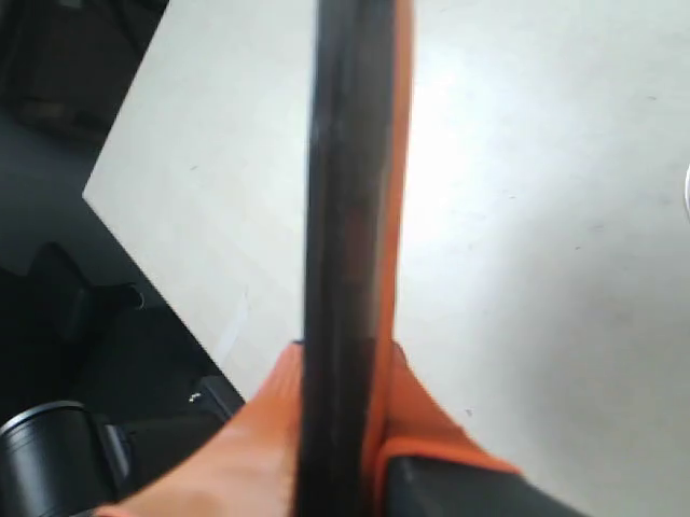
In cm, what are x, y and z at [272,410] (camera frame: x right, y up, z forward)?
(-1.1, -2.8, 8.4)

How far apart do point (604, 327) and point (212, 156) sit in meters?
0.417

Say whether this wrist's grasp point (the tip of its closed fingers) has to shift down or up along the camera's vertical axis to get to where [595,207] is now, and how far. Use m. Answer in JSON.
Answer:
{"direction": "up", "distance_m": 0.048}

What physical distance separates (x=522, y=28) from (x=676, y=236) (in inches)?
6.85

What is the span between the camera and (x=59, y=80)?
62.40 inches

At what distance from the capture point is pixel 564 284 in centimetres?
32.0

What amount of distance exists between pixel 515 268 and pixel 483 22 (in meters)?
0.184

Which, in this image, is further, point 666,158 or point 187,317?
point 187,317

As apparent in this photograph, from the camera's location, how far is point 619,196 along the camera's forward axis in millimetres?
310

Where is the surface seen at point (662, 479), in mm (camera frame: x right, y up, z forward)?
(162, -125, 272)

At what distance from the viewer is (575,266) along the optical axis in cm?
31.8

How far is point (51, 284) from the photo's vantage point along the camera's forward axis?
3.164 ft

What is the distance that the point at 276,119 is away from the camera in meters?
0.517

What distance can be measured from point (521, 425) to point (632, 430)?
0.197 feet

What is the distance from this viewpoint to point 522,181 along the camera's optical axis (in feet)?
1.141

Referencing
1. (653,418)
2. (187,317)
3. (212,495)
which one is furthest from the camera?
(187,317)

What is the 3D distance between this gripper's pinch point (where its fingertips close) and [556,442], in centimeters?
23.9

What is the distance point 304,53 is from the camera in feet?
1.664

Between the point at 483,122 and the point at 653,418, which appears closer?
the point at 653,418

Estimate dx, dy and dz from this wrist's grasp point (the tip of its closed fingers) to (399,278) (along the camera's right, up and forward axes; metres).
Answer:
(0.042, -0.001, 0.272)

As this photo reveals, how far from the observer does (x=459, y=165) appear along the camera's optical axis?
1.245 ft

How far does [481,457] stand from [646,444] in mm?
262

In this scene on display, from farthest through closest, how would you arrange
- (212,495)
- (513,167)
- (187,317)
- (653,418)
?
1. (187,317)
2. (513,167)
3. (653,418)
4. (212,495)

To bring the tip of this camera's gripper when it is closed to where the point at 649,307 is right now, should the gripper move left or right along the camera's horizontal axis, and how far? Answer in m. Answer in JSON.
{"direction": "right", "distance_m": 0.166}

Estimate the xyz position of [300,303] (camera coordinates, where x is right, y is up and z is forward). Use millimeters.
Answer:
(-36, -58, 446)

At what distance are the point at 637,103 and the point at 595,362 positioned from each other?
152 millimetres
